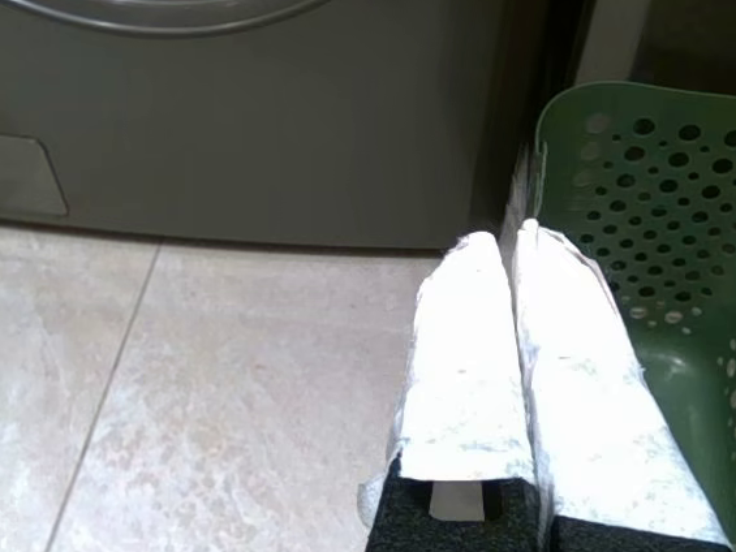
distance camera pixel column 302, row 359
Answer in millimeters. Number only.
874
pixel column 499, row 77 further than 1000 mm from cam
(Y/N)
N.
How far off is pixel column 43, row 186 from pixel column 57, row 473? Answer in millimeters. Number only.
299
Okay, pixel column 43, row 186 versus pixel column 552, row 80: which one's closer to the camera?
pixel column 552, row 80
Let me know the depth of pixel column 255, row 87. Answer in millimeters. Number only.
771
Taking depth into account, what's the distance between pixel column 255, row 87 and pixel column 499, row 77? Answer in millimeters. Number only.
219
